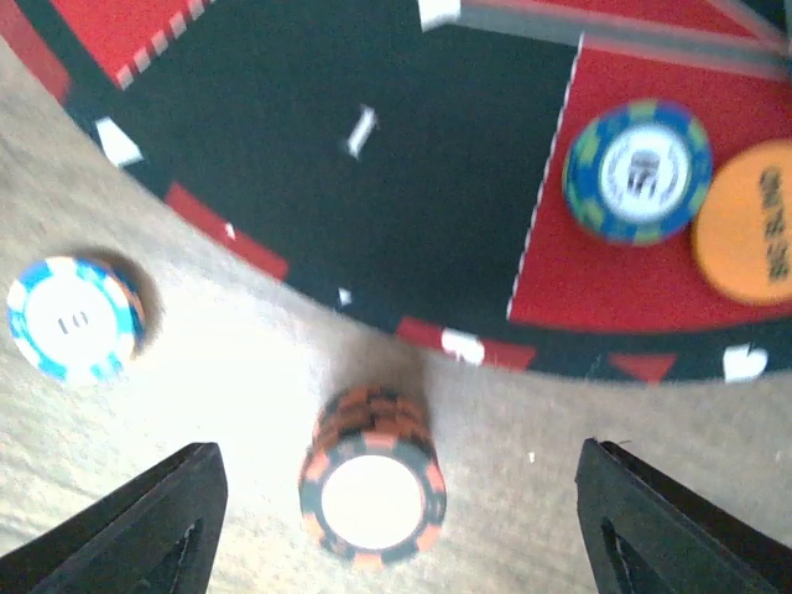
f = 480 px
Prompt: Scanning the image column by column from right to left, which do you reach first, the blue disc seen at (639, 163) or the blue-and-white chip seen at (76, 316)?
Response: the blue disc

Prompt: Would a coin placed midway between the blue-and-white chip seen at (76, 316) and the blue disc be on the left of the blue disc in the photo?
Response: yes

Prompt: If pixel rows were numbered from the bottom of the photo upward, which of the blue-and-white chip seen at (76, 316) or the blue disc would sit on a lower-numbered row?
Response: the blue-and-white chip

